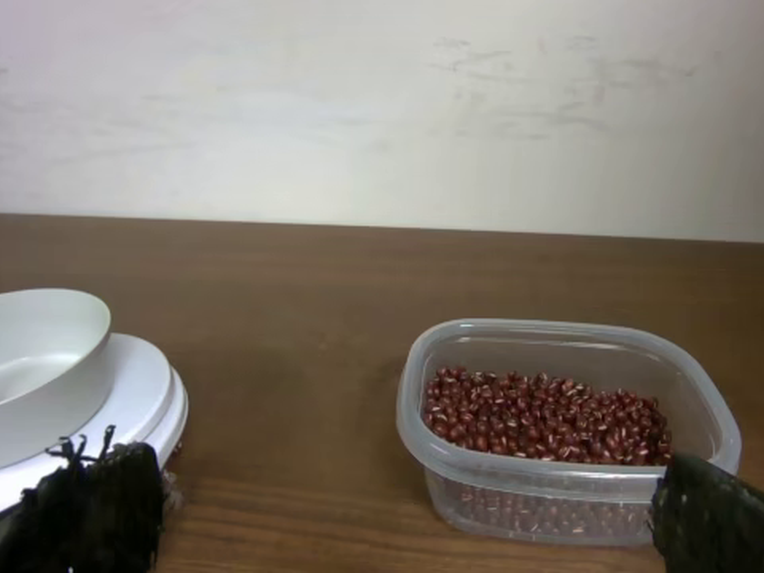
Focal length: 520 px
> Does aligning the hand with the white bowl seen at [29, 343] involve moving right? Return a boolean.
False
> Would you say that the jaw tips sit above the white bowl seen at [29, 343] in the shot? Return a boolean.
False
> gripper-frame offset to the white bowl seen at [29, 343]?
24.9 cm left, 9.8 cm down, 20.9 cm forward
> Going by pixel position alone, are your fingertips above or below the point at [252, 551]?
Above
